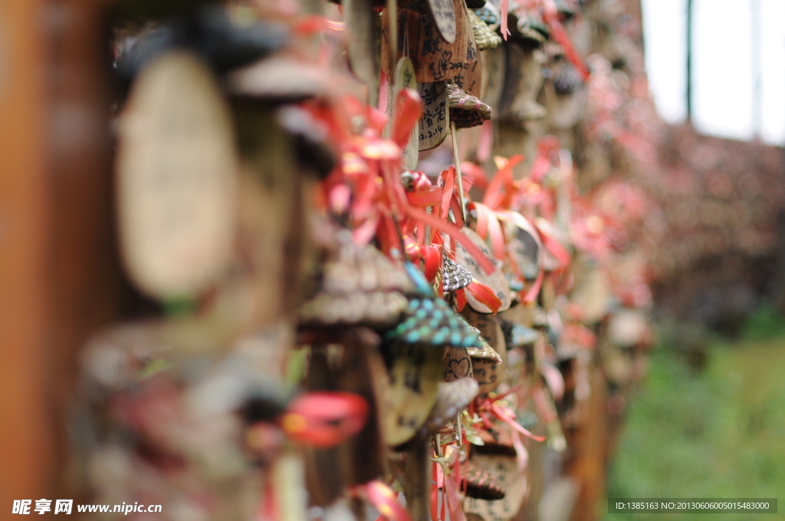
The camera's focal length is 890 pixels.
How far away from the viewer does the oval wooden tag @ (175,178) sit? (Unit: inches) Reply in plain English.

In camera coordinates, the oval wooden tag @ (175,178) has a depth of 15.1 inches.

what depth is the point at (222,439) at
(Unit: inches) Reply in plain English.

In camera coordinates, the point at (222,439) has a depth of 15.5 inches.

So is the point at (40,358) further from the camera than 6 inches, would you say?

yes

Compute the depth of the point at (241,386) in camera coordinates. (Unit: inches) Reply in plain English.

The camera is separated from the point at (241,386) by 15.6 inches.

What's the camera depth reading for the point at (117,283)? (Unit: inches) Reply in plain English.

The estimated depth of the point at (117,283) from the camera is 15.8 inches.

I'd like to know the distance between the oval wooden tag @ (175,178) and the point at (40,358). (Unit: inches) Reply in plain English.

The Euclidean distance from the oval wooden tag @ (175,178) to the point at (40,358) measures 3.8 inches.

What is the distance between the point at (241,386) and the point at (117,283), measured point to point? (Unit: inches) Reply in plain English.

A straight line from the point at (241,386) to the point at (117,283) would be 2.9 inches long.

